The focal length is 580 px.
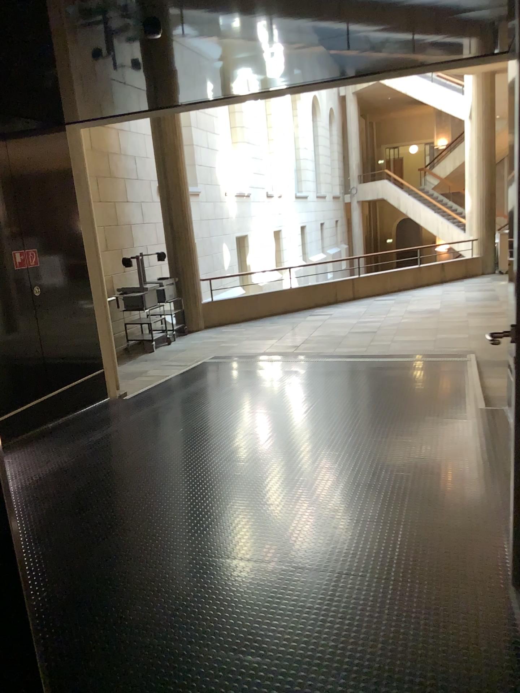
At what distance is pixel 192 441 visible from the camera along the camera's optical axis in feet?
14.4

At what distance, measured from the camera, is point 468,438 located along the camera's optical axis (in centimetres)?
402

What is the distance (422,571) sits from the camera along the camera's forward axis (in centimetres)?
255

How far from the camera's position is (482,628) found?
7.07ft

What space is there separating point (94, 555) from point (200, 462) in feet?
4.24

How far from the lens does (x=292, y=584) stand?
2.52 meters

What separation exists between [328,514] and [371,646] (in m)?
1.13

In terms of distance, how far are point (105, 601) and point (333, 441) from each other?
2199mm

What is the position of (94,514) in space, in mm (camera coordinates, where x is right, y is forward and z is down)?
(-948, 3330, 1015)

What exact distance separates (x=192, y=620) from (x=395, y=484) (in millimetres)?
1628

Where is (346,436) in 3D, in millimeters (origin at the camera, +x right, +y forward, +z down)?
(661, 4336, 730)

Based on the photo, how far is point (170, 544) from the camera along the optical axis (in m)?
2.94

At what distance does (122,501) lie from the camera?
3510 mm

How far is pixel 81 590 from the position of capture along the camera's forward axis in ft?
8.38

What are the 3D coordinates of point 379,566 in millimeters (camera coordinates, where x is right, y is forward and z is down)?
(548, 2623, 1033)

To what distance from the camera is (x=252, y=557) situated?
277 centimetres

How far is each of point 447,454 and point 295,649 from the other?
2066 millimetres
